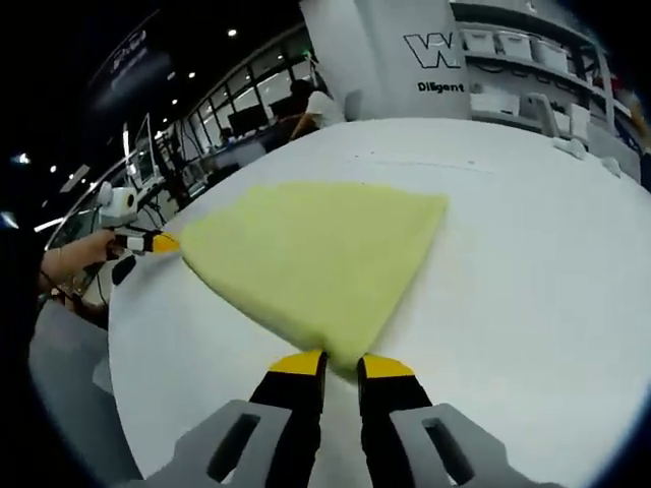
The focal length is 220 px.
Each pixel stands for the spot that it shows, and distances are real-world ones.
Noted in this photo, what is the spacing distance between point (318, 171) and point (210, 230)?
9.15 inches

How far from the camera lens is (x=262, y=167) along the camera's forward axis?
583 millimetres

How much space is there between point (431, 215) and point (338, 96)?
8.197ft

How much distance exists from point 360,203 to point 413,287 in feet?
0.42

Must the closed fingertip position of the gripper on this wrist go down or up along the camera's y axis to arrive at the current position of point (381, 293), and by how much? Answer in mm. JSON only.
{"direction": "up", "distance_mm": 29}

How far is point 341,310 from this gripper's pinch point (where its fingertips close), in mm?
24

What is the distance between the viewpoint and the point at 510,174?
246 millimetres

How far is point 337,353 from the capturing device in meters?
0.12

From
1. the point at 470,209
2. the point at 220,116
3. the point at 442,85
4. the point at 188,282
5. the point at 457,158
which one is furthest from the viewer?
the point at 220,116

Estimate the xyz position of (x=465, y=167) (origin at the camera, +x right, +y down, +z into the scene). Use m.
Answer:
(0.210, -0.143, 0.285)

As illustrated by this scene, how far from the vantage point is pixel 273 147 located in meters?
1.92

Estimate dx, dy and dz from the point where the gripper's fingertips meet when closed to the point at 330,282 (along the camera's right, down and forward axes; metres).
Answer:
(-0.017, -0.034, 0.036)

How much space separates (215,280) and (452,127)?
2.444ft

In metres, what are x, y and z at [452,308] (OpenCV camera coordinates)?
(0.079, 0.037, 0.129)

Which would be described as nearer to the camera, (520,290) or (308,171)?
(520,290)

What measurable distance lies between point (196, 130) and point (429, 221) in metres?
6.95

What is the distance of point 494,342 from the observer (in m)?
0.10

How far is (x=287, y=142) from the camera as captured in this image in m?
2.01

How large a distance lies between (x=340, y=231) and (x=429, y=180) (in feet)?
0.53

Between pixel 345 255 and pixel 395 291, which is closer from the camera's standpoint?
pixel 395 291

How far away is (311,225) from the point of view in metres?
0.23

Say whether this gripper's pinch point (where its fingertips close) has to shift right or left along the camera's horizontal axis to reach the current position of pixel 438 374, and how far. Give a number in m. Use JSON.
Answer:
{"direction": "right", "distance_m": 0.047}

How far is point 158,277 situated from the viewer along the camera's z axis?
0.27m

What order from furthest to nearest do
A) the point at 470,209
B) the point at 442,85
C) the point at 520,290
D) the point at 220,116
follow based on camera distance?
the point at 220,116 → the point at 442,85 → the point at 470,209 → the point at 520,290

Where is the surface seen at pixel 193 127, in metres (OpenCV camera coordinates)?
(-4.193, -3.715, 4.403)

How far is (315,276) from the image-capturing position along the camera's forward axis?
0.17m

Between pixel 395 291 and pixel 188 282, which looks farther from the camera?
pixel 188 282
